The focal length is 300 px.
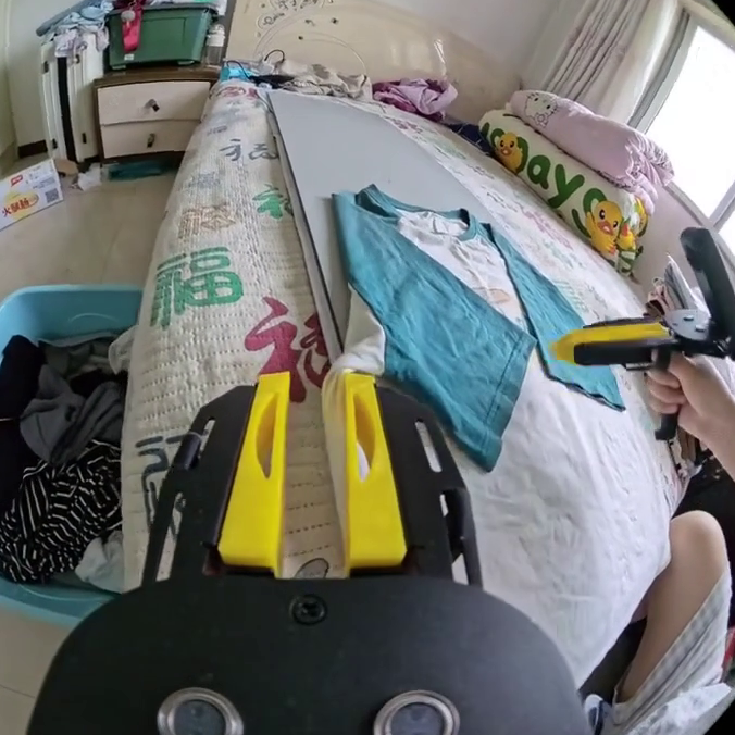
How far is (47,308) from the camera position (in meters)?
0.34

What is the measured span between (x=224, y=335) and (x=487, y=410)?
0.22 metres

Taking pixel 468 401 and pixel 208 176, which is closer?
pixel 468 401

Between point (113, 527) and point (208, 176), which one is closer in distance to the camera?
point (113, 527)

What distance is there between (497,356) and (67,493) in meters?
0.60

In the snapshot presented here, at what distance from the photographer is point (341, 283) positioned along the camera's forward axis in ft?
0.91

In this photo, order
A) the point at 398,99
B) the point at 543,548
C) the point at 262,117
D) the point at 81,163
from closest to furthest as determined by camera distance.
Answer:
the point at 543,548, the point at 262,117, the point at 81,163, the point at 398,99

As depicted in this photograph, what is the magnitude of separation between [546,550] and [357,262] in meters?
0.30

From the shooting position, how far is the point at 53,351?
1.244 feet

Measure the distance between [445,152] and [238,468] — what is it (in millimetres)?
1183

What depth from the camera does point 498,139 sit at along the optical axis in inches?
48.21

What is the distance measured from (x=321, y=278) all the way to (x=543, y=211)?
1088mm

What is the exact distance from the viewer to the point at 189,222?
0.961 ft

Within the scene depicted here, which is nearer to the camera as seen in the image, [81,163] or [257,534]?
[257,534]

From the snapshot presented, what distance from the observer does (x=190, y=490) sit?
0.217ft

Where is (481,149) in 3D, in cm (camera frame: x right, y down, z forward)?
(62.5, -110.4, 129.7)

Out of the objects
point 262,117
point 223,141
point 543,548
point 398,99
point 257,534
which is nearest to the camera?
point 257,534

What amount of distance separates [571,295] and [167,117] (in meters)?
1.51

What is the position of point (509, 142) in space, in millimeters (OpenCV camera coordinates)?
(727, -1063, 1169)

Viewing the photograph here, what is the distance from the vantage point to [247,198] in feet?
1.12

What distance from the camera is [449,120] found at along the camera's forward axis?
1445 millimetres

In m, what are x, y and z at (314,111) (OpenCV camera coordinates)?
(-0.122, -0.740, 0.689)

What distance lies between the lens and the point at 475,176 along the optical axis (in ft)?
2.72
